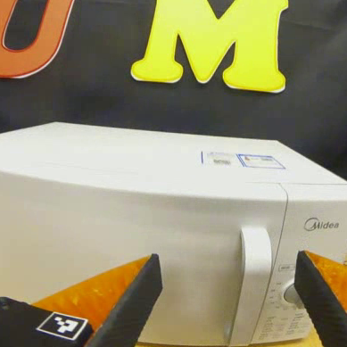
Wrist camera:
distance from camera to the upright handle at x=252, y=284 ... 0.20 metres.
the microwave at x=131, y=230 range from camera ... 0.21 metres.
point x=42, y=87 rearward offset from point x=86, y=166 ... 0.33 metres.
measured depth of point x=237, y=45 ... 0.55 metres.
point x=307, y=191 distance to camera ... 0.20 metres.
